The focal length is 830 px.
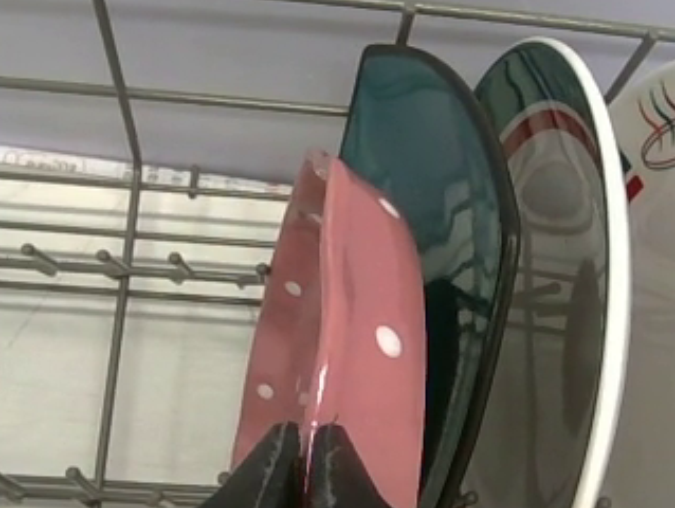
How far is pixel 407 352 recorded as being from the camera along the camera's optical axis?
0.173m

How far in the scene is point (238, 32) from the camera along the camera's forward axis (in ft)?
1.102

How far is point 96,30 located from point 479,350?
212 millimetres

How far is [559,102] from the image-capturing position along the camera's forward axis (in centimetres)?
24.4

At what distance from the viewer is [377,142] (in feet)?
0.966

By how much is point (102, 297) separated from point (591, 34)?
0.247m

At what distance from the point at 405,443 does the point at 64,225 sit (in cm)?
29.7

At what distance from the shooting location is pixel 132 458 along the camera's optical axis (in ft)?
1.215

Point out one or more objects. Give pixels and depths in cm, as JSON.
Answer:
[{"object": "dark teal plate", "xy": [443, 193], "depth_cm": 24.7}, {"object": "pink dotted plate", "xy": [367, 324], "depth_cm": 17.1}]

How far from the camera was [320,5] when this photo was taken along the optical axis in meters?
0.322

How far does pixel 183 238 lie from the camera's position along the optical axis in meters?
0.406

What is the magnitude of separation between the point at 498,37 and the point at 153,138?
0.168 meters

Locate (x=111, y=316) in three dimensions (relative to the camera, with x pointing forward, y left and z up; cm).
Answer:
(40.0, 10.9, -3.1)

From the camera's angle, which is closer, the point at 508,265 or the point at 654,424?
the point at 508,265

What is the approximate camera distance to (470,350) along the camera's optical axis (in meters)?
0.214

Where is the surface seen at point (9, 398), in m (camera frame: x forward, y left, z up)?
(0.378, 0.152, -0.067)

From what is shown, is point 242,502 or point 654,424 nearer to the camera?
point 242,502

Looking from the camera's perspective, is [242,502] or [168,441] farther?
[168,441]
